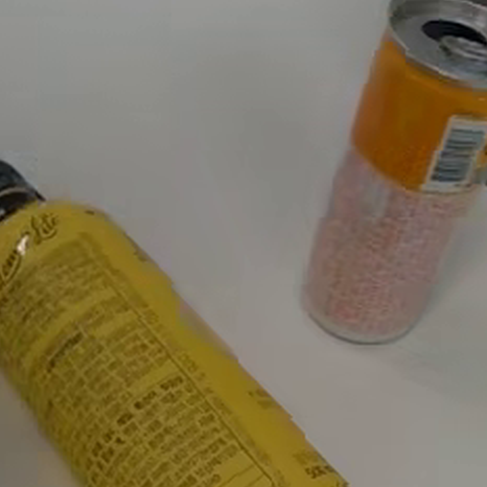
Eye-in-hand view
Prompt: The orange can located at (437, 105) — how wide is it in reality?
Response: 4.7 centimeters

